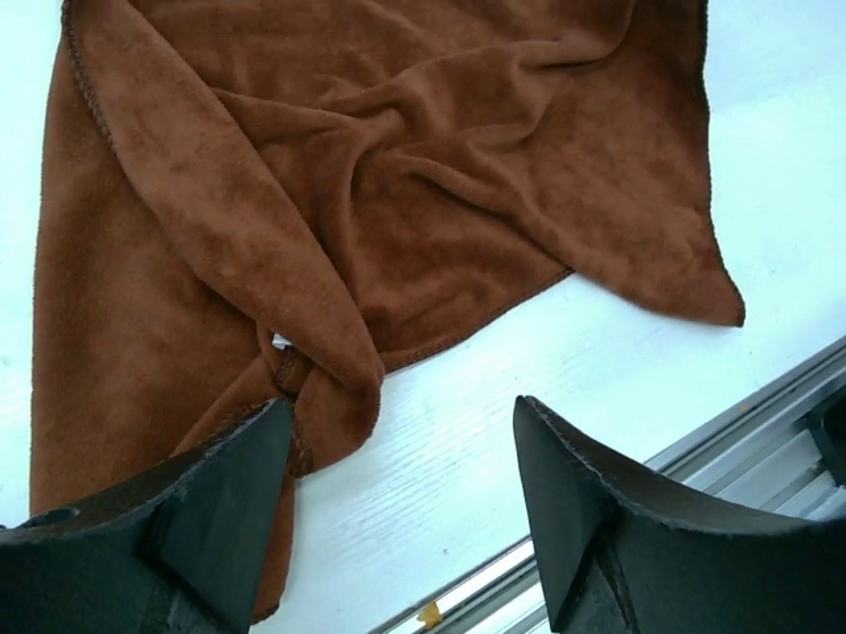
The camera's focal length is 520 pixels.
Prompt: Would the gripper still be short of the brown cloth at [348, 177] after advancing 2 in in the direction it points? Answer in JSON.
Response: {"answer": true}

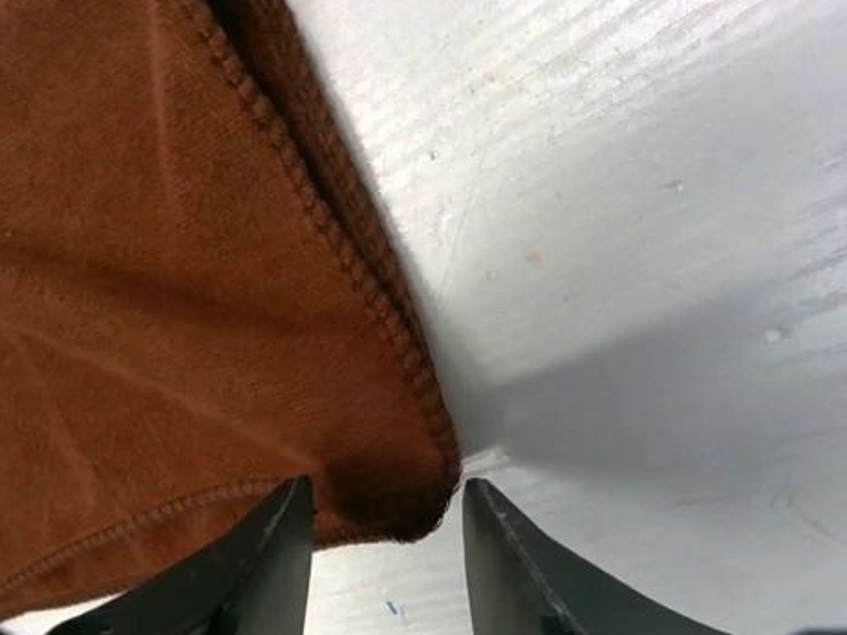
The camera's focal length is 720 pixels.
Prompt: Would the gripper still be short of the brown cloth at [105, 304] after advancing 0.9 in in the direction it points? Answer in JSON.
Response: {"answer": true}

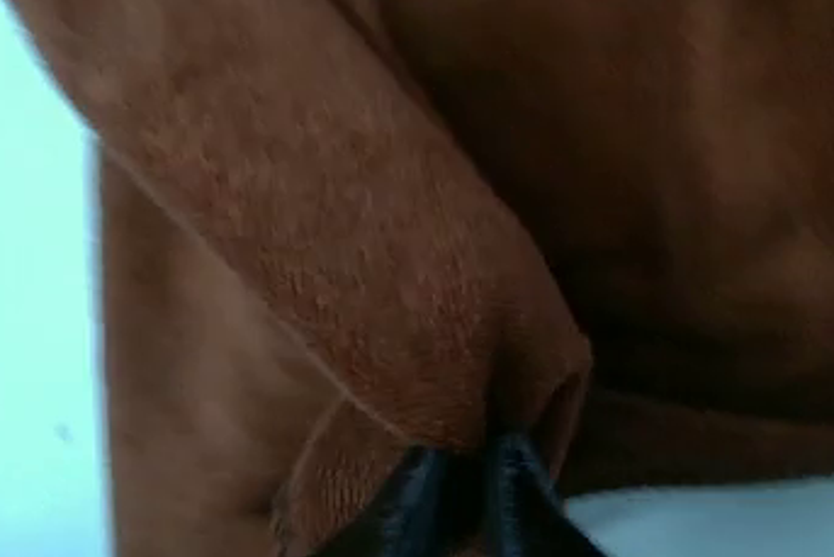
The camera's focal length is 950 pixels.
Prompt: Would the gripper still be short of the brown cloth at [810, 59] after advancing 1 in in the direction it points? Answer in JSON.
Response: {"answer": true}

